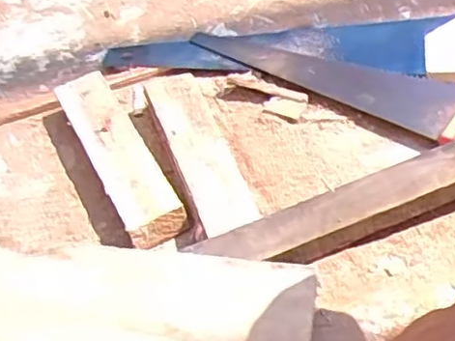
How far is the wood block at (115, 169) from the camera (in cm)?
72.7
